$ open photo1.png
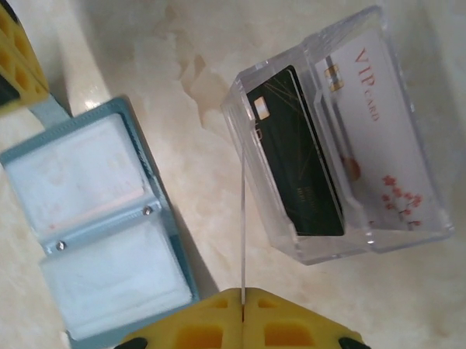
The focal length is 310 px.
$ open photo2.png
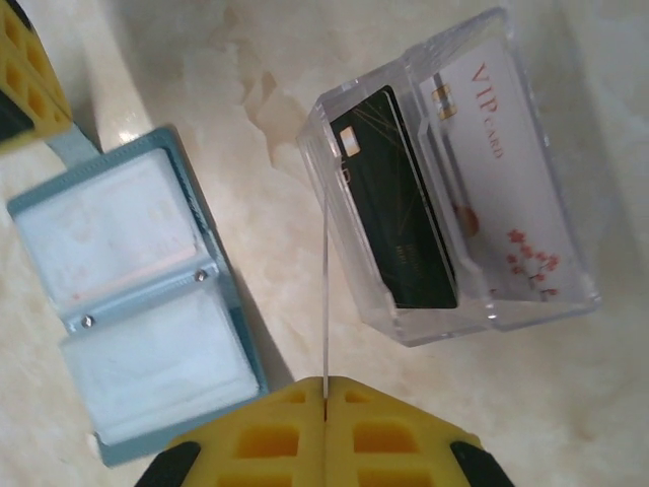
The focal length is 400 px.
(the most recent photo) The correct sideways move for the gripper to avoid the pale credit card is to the left.
